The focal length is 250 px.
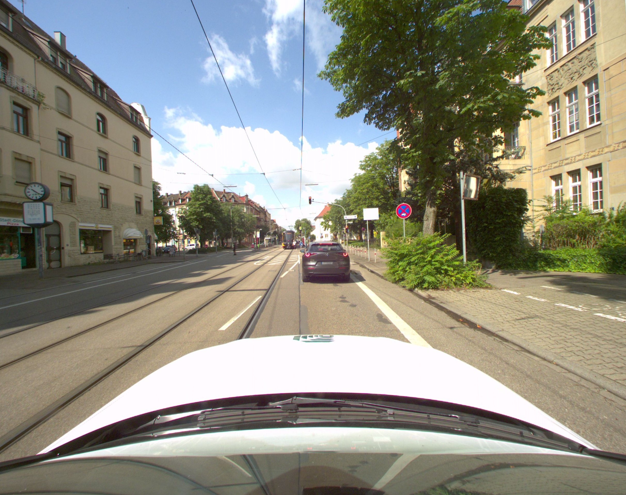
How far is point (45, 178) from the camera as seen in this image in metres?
17.7

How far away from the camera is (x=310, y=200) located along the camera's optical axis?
2846 centimetres

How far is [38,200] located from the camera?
13.1m

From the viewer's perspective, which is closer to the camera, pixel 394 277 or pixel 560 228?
pixel 394 277

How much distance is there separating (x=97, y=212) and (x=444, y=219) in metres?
28.8

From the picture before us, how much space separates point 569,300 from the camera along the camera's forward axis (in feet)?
17.7

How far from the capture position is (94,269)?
18.5 metres

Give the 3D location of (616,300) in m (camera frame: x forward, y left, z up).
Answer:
(5.19, -6.16, -1.06)

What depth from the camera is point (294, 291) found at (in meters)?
7.71

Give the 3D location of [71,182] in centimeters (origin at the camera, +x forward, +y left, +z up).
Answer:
(1996, 1971, 527)

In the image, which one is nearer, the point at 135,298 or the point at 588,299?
the point at 588,299

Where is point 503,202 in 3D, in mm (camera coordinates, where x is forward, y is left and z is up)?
(9389, -7108, 1663)

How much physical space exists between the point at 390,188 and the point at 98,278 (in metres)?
34.6

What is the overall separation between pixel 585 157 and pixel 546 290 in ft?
35.1

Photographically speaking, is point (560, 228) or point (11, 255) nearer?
point (560, 228)

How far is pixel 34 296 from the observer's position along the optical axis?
370 inches

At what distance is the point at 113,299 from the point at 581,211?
19.2 m

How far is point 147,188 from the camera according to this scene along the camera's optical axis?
30119 mm

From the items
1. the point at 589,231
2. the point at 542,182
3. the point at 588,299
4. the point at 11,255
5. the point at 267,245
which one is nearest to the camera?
the point at 588,299

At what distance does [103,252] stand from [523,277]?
3113 centimetres

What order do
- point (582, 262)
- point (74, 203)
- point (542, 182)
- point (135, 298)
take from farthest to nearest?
point (74, 203) → point (542, 182) → point (582, 262) → point (135, 298)

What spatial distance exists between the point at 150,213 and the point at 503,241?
34651 millimetres

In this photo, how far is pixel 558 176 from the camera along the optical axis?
13.5m
